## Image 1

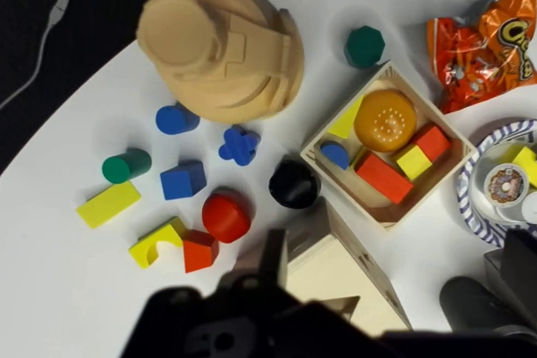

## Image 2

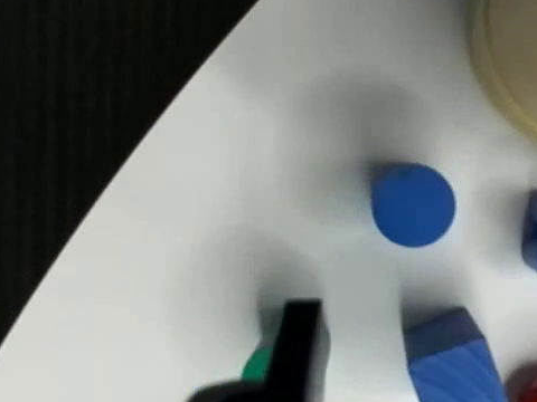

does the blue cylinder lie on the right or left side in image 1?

left

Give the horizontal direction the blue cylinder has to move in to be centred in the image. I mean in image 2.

left

